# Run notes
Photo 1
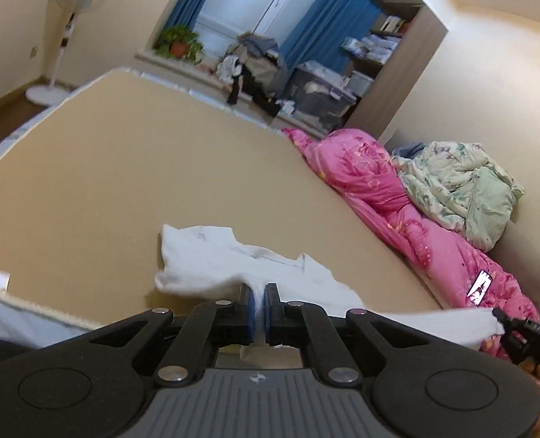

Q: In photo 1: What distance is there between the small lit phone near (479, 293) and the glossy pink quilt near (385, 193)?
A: 2.3 ft
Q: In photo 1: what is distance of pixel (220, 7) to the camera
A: 7.5 ft
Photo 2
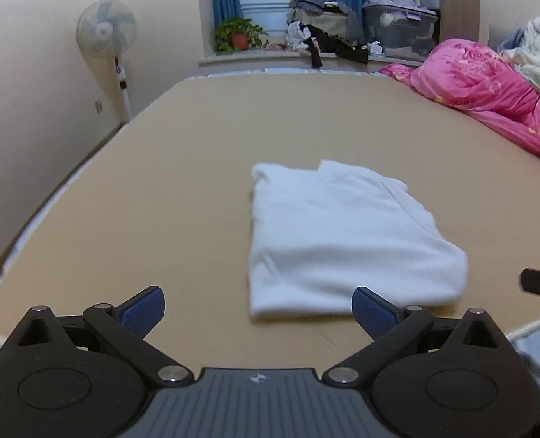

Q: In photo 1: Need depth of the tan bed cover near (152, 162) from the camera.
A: 2.5 ft
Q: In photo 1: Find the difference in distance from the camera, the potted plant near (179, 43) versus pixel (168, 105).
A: 2.9 ft
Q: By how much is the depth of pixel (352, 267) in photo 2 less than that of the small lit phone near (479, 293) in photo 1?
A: 2.2 ft
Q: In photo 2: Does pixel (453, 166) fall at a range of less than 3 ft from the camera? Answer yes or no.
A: yes
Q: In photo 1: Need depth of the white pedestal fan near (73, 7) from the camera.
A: 4.0 ft
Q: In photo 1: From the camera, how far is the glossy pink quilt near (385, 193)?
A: 4.7 ft
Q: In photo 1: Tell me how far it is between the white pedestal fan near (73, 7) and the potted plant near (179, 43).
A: 3.4 ft
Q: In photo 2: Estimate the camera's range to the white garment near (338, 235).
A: 1.2 ft
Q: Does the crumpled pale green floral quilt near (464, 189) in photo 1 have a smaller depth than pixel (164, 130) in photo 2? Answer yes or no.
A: no
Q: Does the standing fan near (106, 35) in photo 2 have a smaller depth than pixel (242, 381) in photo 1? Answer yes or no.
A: no
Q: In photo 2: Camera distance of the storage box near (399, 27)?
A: 5.8 ft
